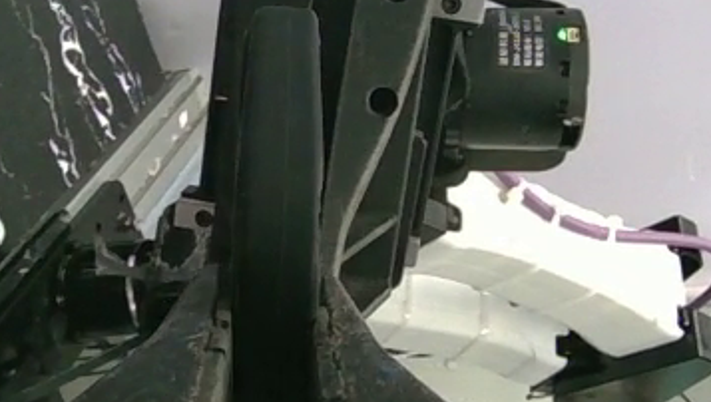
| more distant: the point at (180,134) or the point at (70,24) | The point at (180,134). |
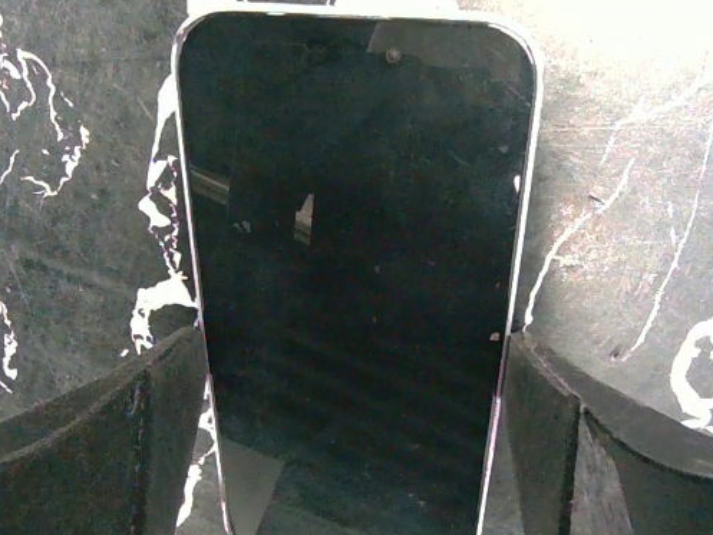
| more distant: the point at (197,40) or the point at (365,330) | The point at (365,330). |
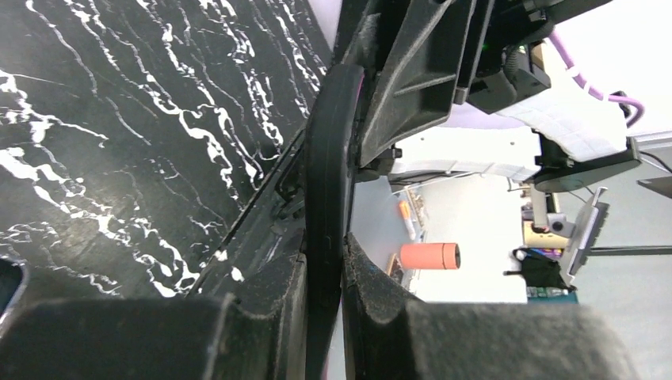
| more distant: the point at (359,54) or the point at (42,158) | The point at (42,158). |
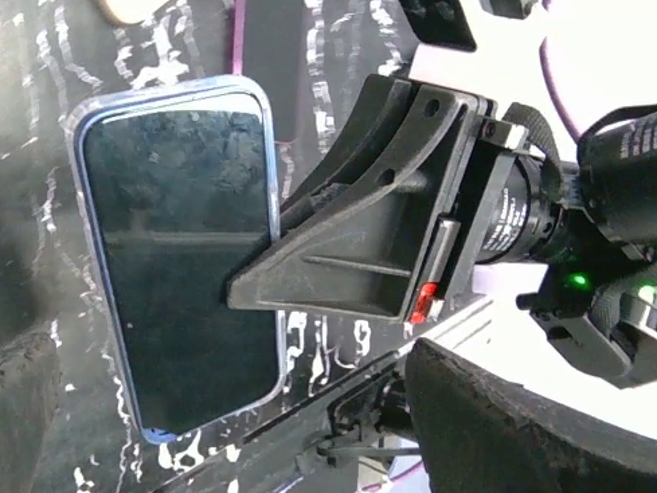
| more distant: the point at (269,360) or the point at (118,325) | The point at (269,360). |
